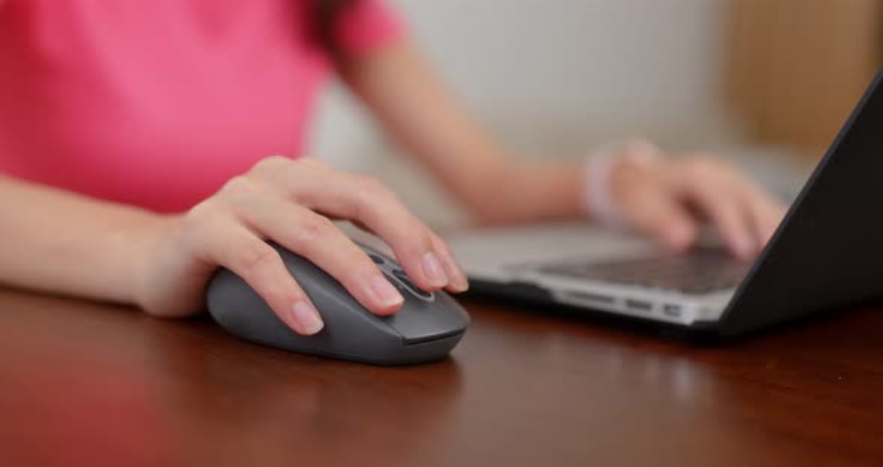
In camera coordinates, pixel (817,229) has a depth of 60 cm.
The camera is separated from the wireless computer mouse seen at (344,318) by 58 cm.
The camera sees pixel (87,280) at a depth of 67 cm.
The Euclidean distance from pixel (144,252) to the wireless computer mouse seen at (344,318) measures 11 cm.
The straight-line distance between pixel (87,280) and pixel (572,312) is 21 cm.
From where the picture was taken, pixel (144,252) is about 65 cm away.
The range from the camera to pixel (572,312) is 69 cm.
